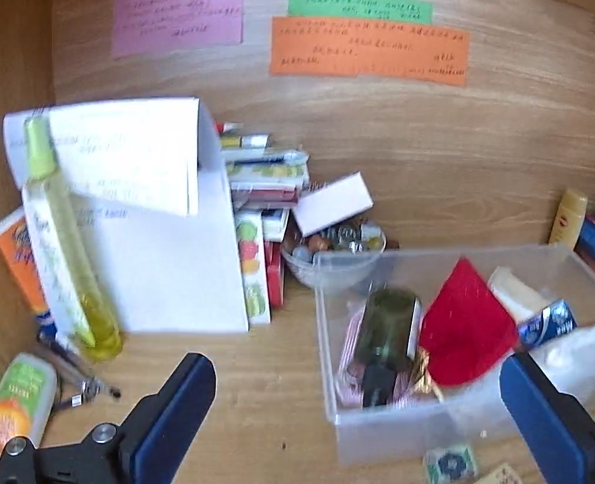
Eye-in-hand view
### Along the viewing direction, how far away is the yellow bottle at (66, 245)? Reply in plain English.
It's 24.9 cm away.

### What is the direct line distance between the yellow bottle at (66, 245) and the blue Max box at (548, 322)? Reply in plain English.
38.6 cm or so.

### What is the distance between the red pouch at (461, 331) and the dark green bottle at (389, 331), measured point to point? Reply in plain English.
My estimate is 4.9 cm.

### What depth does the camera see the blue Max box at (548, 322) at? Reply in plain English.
22.9 cm or so.

